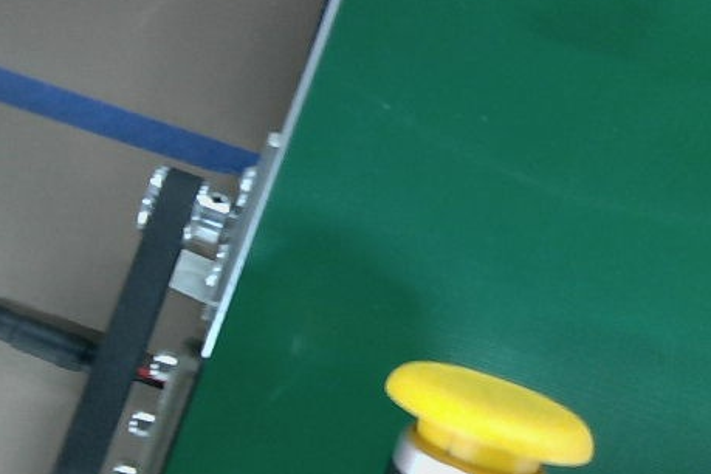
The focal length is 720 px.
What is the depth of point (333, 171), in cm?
17.1
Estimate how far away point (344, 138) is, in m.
0.171
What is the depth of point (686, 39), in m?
0.184
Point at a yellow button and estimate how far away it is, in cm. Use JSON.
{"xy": [487, 422], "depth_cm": 12.6}
